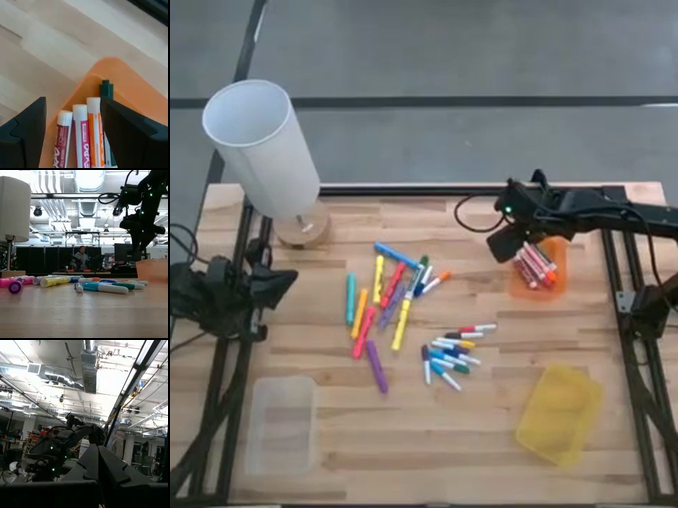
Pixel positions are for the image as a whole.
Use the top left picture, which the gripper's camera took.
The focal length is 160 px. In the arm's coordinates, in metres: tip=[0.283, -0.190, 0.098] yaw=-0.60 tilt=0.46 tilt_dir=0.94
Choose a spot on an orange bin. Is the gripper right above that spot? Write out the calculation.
Orange bin: pixel (141, 101)
Spot straight below the gripper: (67, 100)
Gap right in the image ≈ 0.103 m
Gap up in the image ≈ 0.000 m
Image right, in the arm's axes = (cos(yaw), sin(yaw)) = (cos(-0.60), sin(-0.60)) = (0.825, -0.565)
Image up, in the arm's axes = (-sin(yaw), cos(yaw)) = (0.565, 0.825)
Move = gap right × image right + gap up × image up = 0.103 × (0.825, -0.565) + 0.000 × (0.565, 0.825) = (0.085, -0.058) m
Target = tip + move = (0.283, -0.190) + (0.085, -0.058) = (0.368, -0.248) m
Length of the move = √(0.085² + (-0.058)²) = 0.103 m
Lined up (within 0.02 m)? 0.103 ≥ 0.02, so no
